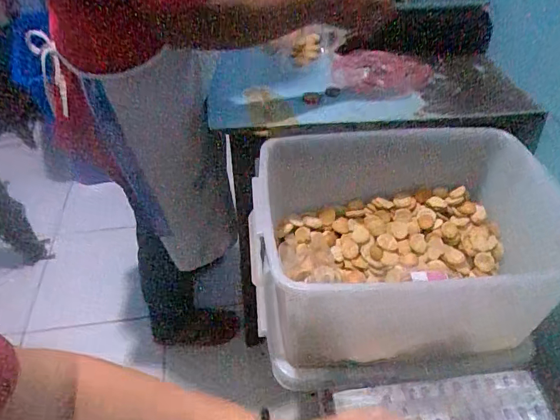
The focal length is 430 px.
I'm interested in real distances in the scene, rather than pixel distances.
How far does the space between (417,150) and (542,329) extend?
14.35 inches

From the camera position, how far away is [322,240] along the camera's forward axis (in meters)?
0.802

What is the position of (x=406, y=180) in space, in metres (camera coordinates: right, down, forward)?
(0.245, -0.057, 0.825)

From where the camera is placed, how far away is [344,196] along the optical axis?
2.780ft

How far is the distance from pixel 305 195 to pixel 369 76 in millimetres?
274

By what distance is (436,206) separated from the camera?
2.657 ft

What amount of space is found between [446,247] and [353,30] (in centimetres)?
44.2

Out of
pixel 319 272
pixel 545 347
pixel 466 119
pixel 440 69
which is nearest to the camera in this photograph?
pixel 319 272

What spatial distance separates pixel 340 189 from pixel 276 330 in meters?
0.292

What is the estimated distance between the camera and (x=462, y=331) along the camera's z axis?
62.3 centimetres

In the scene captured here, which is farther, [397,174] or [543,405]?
[397,174]

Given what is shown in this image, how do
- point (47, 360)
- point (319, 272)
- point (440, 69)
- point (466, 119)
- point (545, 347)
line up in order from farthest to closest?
point (440, 69) → point (466, 119) → point (545, 347) → point (319, 272) → point (47, 360)

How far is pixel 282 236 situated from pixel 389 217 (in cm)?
20.6

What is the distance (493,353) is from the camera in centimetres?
69.2

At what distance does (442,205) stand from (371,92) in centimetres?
26.6

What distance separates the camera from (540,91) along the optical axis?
76.7cm

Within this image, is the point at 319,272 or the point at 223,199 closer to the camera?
the point at 319,272

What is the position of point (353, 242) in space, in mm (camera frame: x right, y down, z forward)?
(135, 60, 791)

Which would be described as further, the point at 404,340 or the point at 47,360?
the point at 404,340

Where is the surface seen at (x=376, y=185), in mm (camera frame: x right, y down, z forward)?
(188, -47, 835)

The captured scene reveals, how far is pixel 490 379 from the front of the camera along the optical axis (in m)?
0.667

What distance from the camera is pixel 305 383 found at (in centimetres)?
68.9

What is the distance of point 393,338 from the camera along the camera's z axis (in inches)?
24.74
